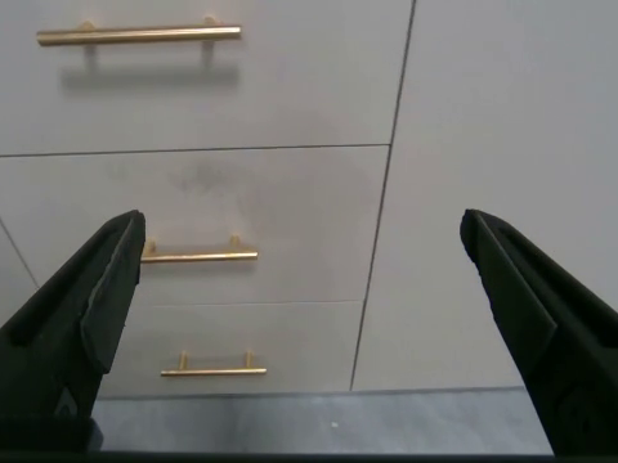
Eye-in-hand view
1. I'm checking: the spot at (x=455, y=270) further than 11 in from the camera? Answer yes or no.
yes
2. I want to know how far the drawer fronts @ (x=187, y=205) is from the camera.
45.0 cm
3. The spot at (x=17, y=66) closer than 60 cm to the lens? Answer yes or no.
yes
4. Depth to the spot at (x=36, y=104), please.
34.7 cm
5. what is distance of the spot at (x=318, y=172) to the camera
44.3 cm
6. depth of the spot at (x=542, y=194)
50.0 cm
